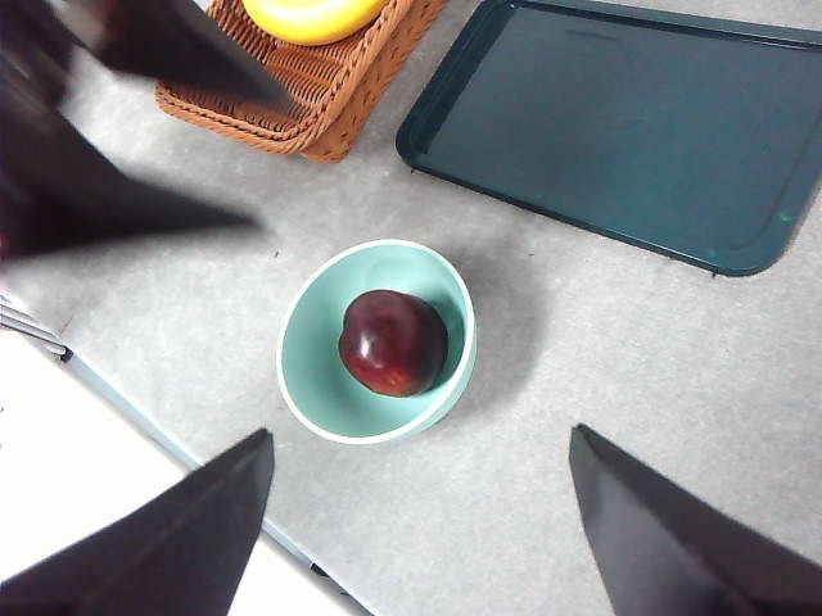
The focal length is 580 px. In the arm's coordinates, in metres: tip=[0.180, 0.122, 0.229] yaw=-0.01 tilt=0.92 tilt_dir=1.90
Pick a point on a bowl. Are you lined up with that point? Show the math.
Bowl: at (310, 366)
Spot straight below the gripper: (585, 541)
Gap right in the picture ≈ -0.145 m
Gap up in the picture ≈ 0.099 m
Picture right, in the arm's axes = (cos(yaw), sin(yaw)) = (cos(-0.01), sin(-0.01)) = (1.000, -0.010)
Picture up, in the arm's axes = (-sin(yaw), cos(yaw)) = (0.010, 1.000)
Move = gap right × picture right + gap up × picture up = -0.145 × (1.000, -0.010) + 0.099 × (0.010, 1.000) = (-0.144, 0.100) m
New position = tip + move = (0.180, 0.122) + (-0.144, 0.100) = (0.036, 0.222) m
Length of the move = √((-0.144)² + 0.100²) = 0.175 m
Lined up (within 0.02 m)? 0.175 ≥ 0.02, so no
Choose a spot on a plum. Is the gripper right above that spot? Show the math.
Plum: at (392, 342)
Spot straight below the gripper: (585, 541)
Gap right in the picture ≈ -0.081 m
Gap up in the picture ≈ 0.096 m
Picture right, in the arm's axes = (cos(yaw), sin(yaw)) = (cos(-0.01), sin(-0.01)) = (1.000, -0.010)
Picture up, in the arm's axes = (-sin(yaw), cos(yaw)) = (0.010, 1.000)
Move = gap right × picture right + gap up × picture up = -0.081 × (1.000, -0.010) + 0.096 × (0.010, 1.000) = (-0.080, 0.097) m
New position = tip + move = (0.180, 0.122) + (-0.080, 0.097) = (0.100, 0.219) m
Length of the move = √((-0.080)² + 0.097²) = 0.126 m
Lined up (within 0.02 m)? 0.126 ≥ 0.02, so no
